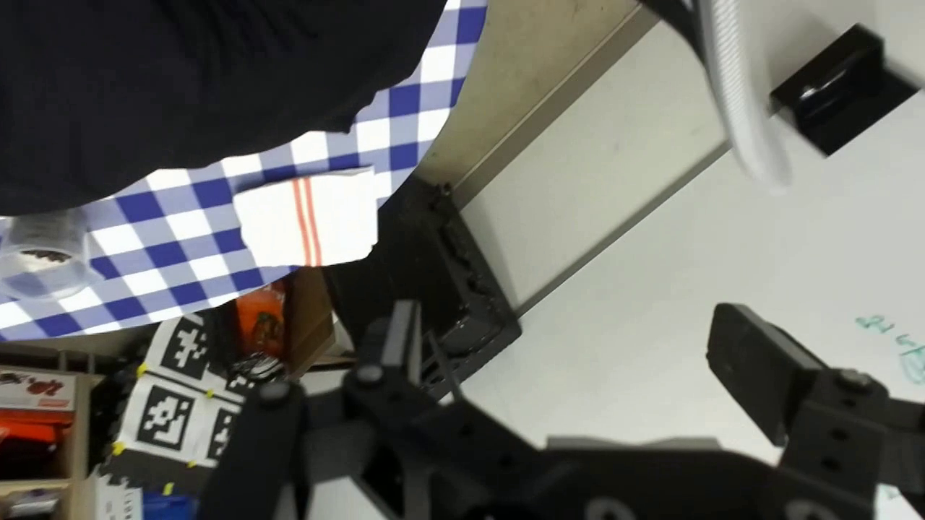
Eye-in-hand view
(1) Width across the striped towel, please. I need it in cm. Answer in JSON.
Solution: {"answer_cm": 17.8}
